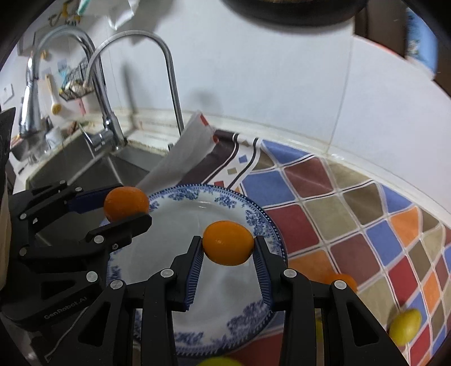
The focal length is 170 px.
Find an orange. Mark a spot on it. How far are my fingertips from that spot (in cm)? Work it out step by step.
Where the fingertips would meet: at (229, 241), depth: about 12.9 cm
Orange: at (227, 243), depth: about 11.0 cm
Ahead = object depth - fingertip depth = 11.0 - 12.9 = -1.9 cm
Right of the fingertips: about -0.1 cm
Down from the fingertips: about -0.4 cm
Straight-line distance = sqrt(ahead^2 + right^2 + down^2) = sqrt((-1.9)^2 + (-0.1)^2 + (-0.4)^2) = 1.9 cm
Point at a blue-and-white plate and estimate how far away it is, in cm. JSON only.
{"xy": [227, 313], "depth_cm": 14.0}
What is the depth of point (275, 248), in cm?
18.2
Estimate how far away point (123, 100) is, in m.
0.417
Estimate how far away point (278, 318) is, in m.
0.136
